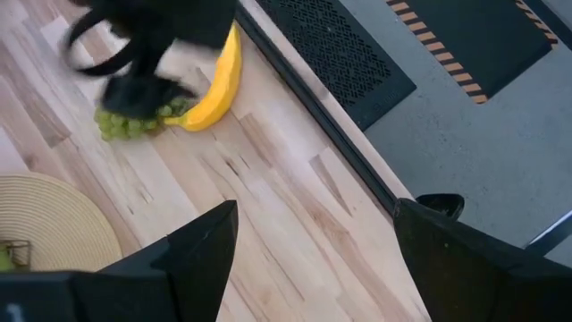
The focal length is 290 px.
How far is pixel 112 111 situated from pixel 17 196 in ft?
1.080

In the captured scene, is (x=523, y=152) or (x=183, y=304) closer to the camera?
(x=183, y=304)

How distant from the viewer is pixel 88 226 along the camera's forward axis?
1.428 ft

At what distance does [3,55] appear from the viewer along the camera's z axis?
1.564 ft

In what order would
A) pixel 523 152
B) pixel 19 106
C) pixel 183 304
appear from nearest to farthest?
1. pixel 183 304
2. pixel 19 106
3. pixel 523 152

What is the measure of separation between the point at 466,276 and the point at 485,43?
1676mm

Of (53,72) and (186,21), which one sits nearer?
(186,21)

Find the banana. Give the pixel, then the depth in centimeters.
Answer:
(219, 85), 43.4 centimeters

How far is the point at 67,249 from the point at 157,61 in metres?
0.347

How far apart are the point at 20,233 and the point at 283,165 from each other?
1.348 feet

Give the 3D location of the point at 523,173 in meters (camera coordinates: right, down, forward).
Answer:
(1.040, 0.051, 1.268)

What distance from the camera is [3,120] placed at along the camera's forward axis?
0.461 meters

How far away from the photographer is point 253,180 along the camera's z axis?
1.461 feet

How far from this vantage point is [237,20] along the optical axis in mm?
473

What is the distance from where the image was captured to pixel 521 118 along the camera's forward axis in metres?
1.306

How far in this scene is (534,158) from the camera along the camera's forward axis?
1279 millimetres

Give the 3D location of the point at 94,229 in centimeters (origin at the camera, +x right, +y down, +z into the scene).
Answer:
(-29.2, 10.1, 43.5)

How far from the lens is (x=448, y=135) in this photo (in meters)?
1.293
